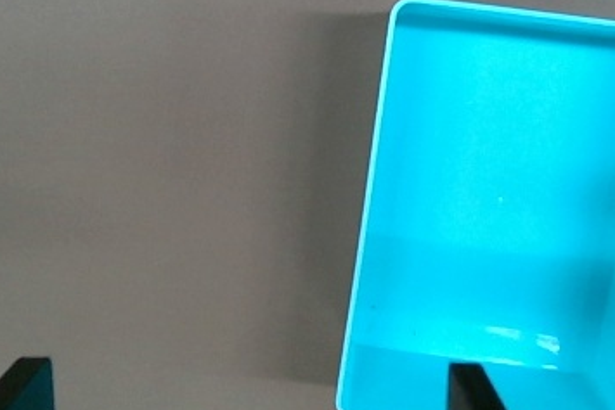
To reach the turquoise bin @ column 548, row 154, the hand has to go right.
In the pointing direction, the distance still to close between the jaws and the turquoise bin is 37.3 centimetres.
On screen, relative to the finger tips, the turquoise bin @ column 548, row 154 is higher.
